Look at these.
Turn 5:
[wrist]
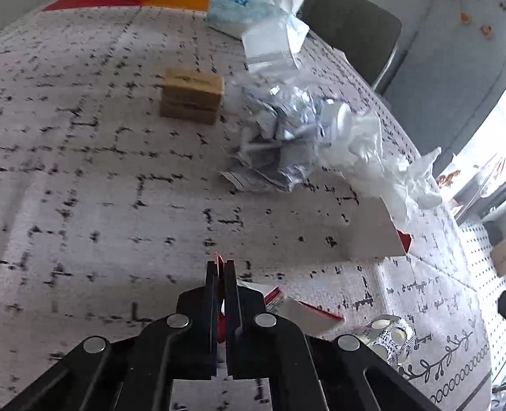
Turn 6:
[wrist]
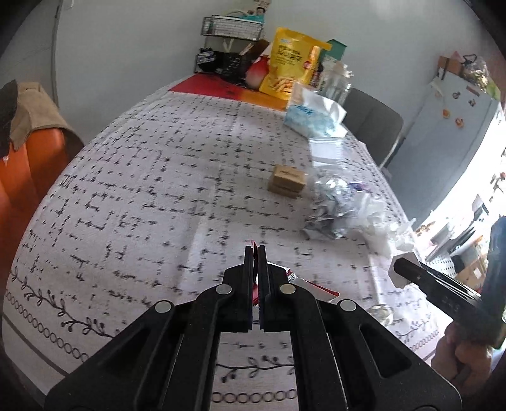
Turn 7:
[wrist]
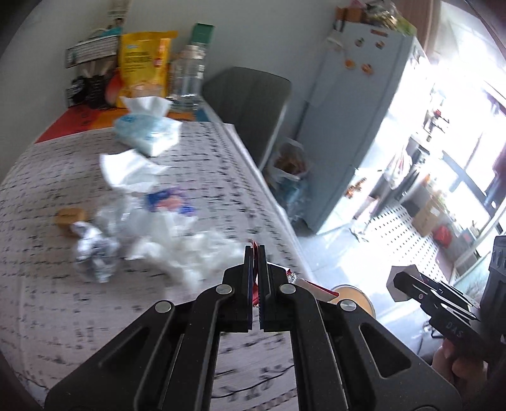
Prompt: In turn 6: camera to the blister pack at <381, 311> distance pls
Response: Approximately 164 mm.

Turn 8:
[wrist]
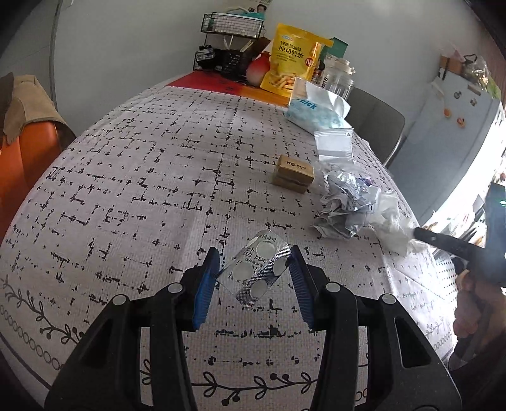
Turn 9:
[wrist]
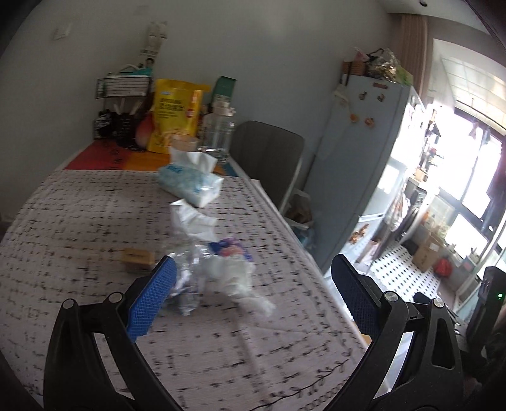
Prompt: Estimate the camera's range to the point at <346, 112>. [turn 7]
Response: Maybe 904 mm.

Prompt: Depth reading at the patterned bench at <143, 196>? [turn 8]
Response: Its depth is about 178 mm.

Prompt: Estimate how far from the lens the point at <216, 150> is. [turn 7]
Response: I'd estimate 413 mm.

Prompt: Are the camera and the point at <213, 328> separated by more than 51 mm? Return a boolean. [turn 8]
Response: True

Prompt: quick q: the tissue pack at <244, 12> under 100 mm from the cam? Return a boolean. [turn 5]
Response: False

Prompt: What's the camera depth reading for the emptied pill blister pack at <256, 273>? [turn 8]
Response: Maybe 98 mm.

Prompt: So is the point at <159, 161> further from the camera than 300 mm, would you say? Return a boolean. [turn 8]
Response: False

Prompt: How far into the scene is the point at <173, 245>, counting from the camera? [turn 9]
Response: The depth is 291 mm.

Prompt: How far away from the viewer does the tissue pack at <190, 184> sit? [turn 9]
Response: 419 mm, roughly.

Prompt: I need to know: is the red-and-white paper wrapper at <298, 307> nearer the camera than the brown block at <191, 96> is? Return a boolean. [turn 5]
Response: True

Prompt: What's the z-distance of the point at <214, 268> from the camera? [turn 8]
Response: It's roughly 105 mm from the lens.

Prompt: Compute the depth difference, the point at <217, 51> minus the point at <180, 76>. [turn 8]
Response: The gap is 100 mm.

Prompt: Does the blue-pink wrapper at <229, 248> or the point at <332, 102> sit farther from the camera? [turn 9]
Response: Looks like the point at <332, 102>.

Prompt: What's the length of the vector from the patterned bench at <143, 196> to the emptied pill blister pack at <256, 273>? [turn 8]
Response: ~147 mm

